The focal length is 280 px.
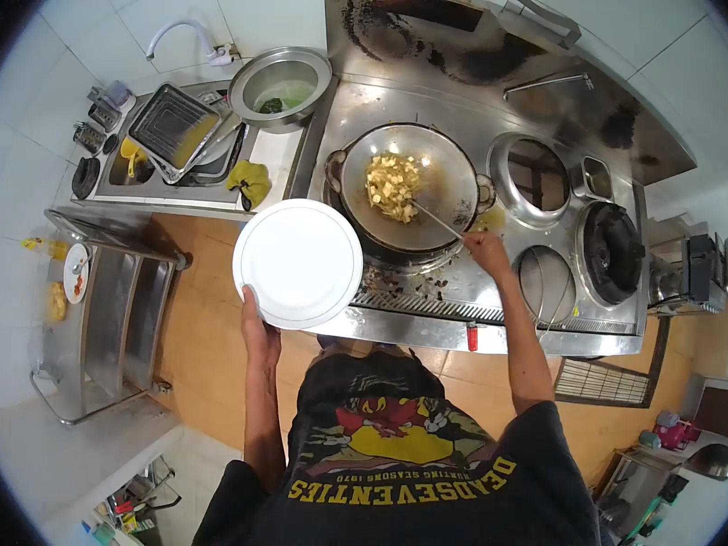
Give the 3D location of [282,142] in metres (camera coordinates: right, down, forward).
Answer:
(-0.251, -0.393, 0.752)

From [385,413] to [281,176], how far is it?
0.67 metres

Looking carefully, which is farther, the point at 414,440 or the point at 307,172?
the point at 307,172

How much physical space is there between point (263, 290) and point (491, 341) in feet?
1.85

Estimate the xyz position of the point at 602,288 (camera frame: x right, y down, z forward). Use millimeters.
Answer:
(782, 54, 672)

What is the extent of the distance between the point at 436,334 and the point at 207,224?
126.3cm

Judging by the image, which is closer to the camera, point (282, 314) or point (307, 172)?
point (282, 314)

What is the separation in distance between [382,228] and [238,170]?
0.47m

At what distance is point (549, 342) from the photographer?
0.66m

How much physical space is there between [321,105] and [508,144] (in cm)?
55.8

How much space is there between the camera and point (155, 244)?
115.3 centimetres

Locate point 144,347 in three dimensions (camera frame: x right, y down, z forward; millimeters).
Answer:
(-1157, 389, 1092)

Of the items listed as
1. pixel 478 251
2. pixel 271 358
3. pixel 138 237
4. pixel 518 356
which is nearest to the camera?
pixel 518 356

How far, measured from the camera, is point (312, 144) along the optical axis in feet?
2.23

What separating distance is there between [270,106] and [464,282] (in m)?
0.77

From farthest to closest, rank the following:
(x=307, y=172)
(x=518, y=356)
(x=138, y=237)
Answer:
(x=138, y=237), (x=307, y=172), (x=518, y=356)

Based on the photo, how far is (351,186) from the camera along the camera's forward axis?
24.51 inches

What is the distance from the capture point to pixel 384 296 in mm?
689

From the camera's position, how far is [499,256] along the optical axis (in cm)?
46.3

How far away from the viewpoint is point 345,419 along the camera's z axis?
0.37m

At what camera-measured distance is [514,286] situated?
0.42 meters

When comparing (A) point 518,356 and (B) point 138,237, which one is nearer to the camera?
(A) point 518,356

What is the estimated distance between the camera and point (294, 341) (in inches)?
57.63
